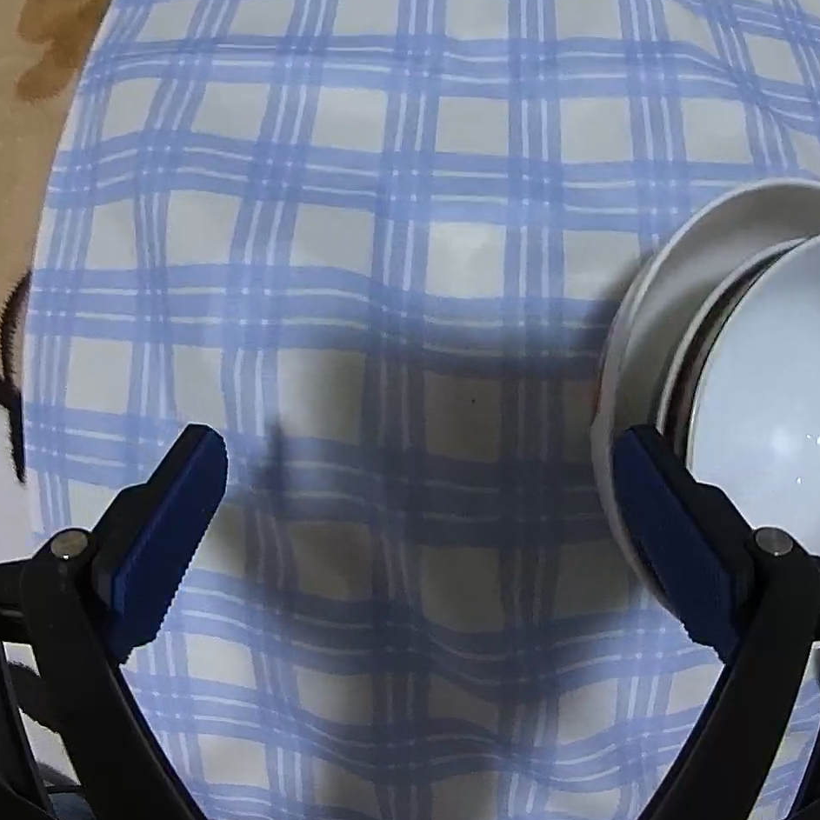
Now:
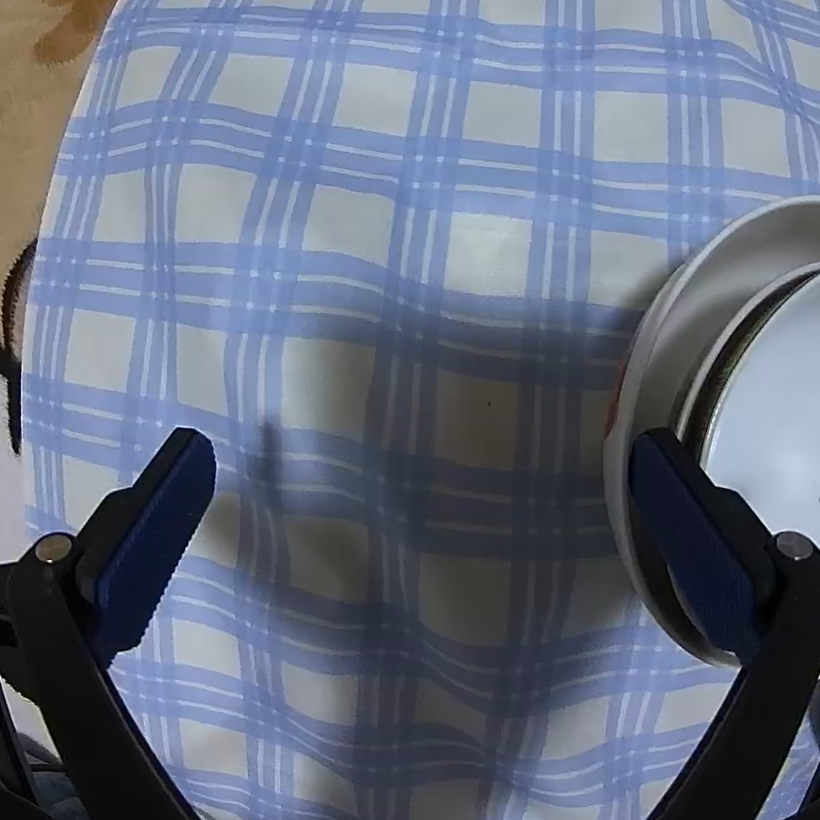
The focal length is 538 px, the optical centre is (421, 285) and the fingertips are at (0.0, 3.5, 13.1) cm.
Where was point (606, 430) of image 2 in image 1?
[591, 419]
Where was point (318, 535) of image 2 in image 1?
[322, 538]
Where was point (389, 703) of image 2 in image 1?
[401, 700]
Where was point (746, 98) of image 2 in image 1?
[706, 94]
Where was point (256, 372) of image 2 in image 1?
[253, 385]
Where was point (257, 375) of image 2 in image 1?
[254, 387]
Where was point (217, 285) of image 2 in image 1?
[210, 304]
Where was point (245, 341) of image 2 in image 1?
[240, 356]
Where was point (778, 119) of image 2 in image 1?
[739, 111]
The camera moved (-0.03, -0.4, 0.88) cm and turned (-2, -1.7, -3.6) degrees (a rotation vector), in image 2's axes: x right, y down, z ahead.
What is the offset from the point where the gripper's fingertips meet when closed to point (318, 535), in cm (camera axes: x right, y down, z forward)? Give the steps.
Same point in image 1: (322, 538)
Lens distortion: large, but it has little effect on this depth
With the camera's turn undone = (322, 538) rotated by (2, 1.7, 3.6) degrees = (325, 508)
Disparity in y = 508 − 535 = -27 px
Pixels from centre = 508 − 285 = 223 px
Depth = (focal length × move down − pixels from centre × move ahead) / disparity = (538 × (-0.4) − 223 × 0.88) / (-27) = (-215.2 − 196.24) / (-27) = -411.44 / (-27) = 15.2 cm
Right of the camera ≈ -3.2 cm
Down from the camera ≈ 7.8 cm
From the fingertips = (right, down, depth) − fingertips = (-3.2, 7.8, 15.2) − (0.0, 3.5, 13.1) = (-3.2, 4.3, 2.1) cm
Between the fingers? no
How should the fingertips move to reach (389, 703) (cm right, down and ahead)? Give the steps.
Same point in image 1: (401, 700)
Lens distortion: too large to triangulate
Estimated depth ≈ 14.1 cm
Right of the camera ≈ -1.1 cm
Down from the camera ≈ 14.2 cm
From the fingertips = (right, down, depth) − fingertips = (-1.1, 14.2, 14.1) − (0.0, 3.5, 13.1) = (-1.1, 10.7, 1.0) cm
Between the fingers? no
